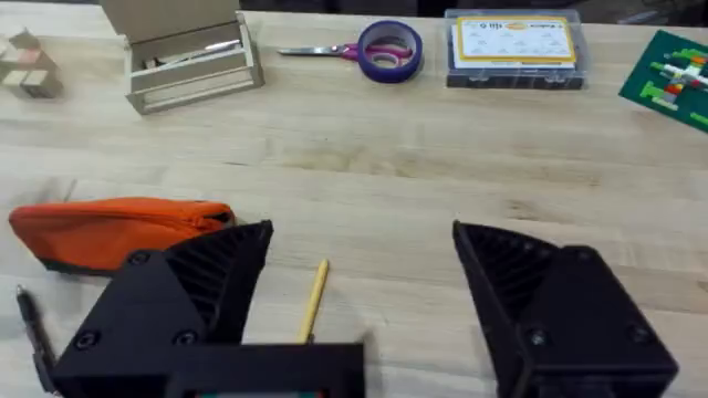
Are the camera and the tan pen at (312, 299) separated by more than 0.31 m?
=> Yes
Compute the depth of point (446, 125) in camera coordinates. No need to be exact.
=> Approx. 0.56 m
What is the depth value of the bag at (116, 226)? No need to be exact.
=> Approx. 0.42 m
